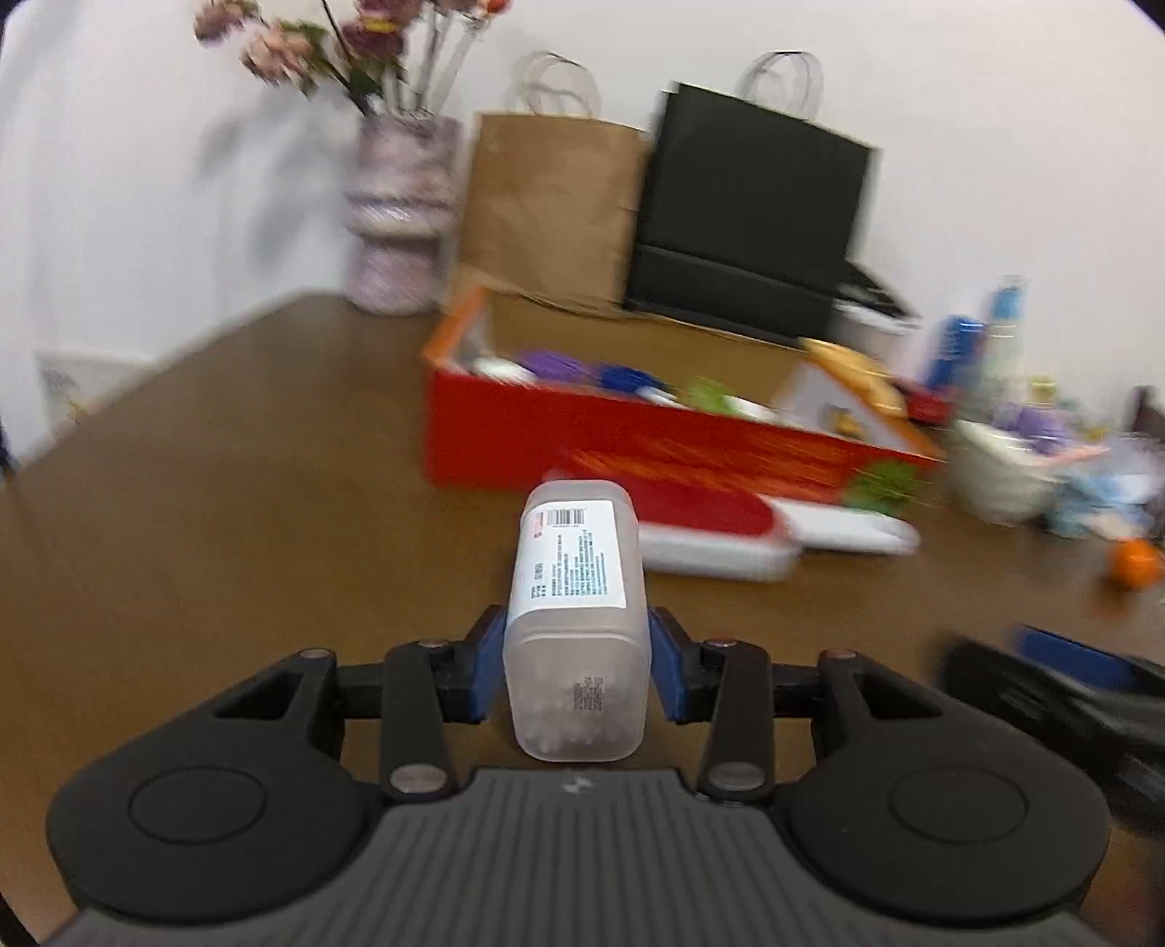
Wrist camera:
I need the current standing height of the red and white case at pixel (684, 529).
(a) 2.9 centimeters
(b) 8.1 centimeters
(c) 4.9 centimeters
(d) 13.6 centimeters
(a)
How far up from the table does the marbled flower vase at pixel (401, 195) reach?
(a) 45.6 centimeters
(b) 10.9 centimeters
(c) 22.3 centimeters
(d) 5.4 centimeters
(c)
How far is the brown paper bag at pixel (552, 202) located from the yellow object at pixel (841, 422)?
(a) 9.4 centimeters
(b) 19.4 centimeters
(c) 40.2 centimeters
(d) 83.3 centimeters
(c)
